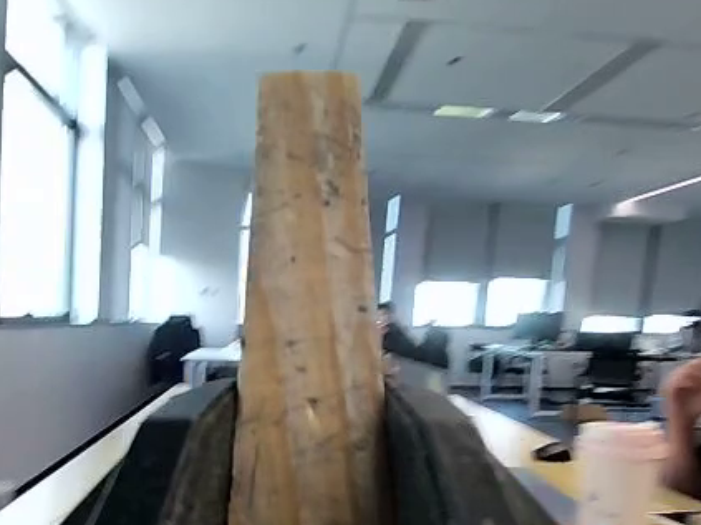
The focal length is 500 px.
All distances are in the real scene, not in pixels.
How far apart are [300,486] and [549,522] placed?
3.6 centimetres

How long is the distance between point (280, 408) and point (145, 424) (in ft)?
0.08

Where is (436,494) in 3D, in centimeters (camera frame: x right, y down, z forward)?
(1.1, 2.8, 5.9)

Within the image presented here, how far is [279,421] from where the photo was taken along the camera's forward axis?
81 millimetres

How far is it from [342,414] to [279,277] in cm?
2.9

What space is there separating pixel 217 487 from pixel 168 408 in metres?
0.01

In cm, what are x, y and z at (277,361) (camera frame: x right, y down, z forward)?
(-1.3, 1.8, 8.6)

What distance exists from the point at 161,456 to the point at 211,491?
0.01 meters

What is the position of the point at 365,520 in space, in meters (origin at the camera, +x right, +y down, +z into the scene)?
(0.003, 0.041, 0.075)

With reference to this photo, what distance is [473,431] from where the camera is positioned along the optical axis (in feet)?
0.23

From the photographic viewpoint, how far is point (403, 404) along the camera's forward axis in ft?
0.26

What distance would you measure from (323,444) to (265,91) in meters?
0.08

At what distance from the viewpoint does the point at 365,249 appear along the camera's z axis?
0.10m

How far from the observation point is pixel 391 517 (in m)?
0.07

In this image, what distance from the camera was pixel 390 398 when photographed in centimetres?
8.5

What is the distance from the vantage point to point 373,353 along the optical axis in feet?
0.30

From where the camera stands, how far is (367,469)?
3.11 inches

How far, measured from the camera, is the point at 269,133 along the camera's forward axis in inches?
4.37
